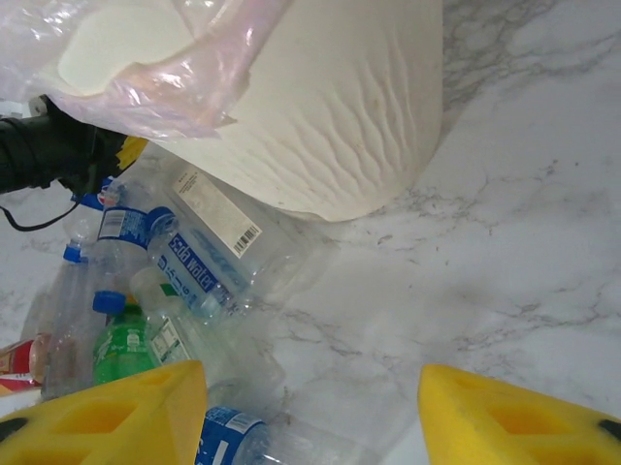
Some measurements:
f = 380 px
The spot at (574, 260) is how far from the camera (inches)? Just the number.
11.6
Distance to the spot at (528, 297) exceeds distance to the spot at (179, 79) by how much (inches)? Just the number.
5.9
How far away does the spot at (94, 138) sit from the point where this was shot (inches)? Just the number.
13.5
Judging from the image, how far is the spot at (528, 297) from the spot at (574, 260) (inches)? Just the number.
1.8
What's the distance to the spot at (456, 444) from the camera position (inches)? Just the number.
2.8
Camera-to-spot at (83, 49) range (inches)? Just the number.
5.0
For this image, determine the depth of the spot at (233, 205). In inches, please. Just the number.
14.4
